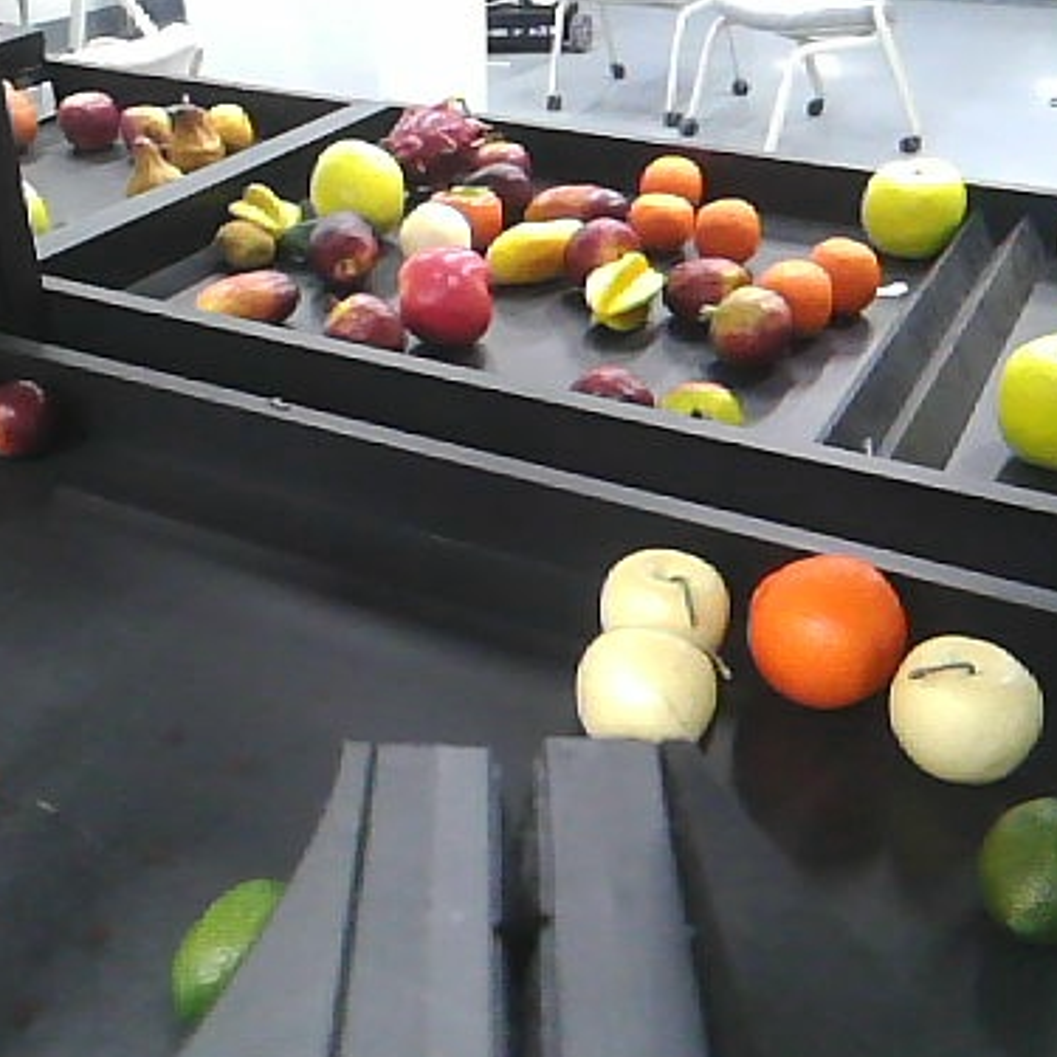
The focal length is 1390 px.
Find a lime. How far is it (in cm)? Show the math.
Location: (1047, 852)
Endpoints: (1048, 799), (1048, 942)
Size in the image = 942 − 799 = 143 px
Actual size ≈ 7.0 cm
Distance = focal length × actual size / size in the image = 1390 × 7.0 / 143 = 68.0 cm
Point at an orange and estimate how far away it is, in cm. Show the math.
Location: (827, 615)
Endpoints: (748, 632), (906, 632)
Size in the image = 906 − 748 = 158 px
Actual size ≈ 9.2 cm
Distance = focal length × actual size / size in the image = 1390 × 9.2 / 158 = 80.9 cm
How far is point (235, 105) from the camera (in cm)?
191.7
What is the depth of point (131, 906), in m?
0.723
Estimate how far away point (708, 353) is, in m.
1.321
